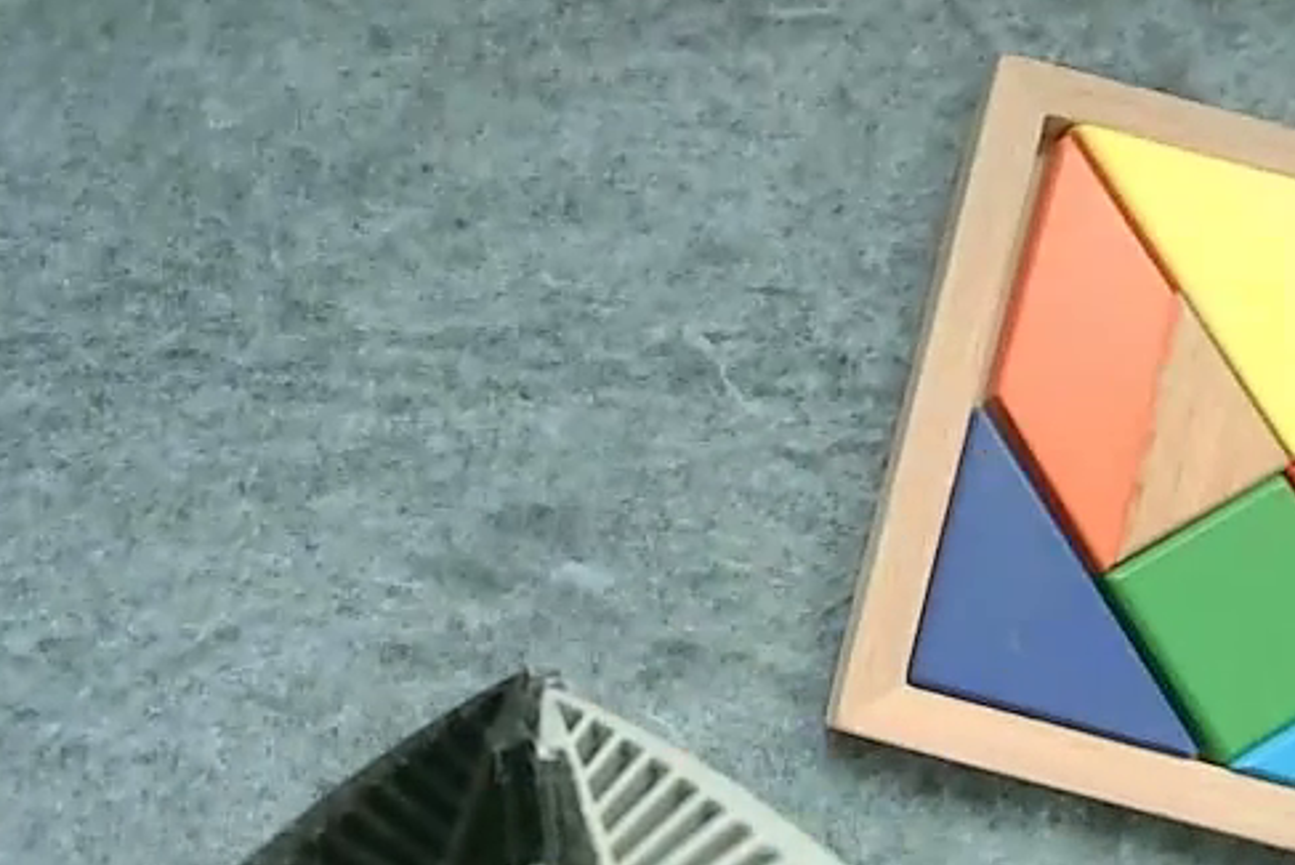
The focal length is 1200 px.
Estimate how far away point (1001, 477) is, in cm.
19.8
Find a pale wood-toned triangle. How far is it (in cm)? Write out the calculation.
Location: (1203, 429)
Edges: (1151, 427), (1285, 460)
Size in the image = √((1285 - 1151)² + (460 - 427)²) = 138 px
True size ≈ 2.2 cm
Distance = focal length · true size / size in the image = 1200 · 2.2 / 138 = 19.1 cm
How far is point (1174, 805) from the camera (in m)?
0.19
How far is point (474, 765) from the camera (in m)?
0.12
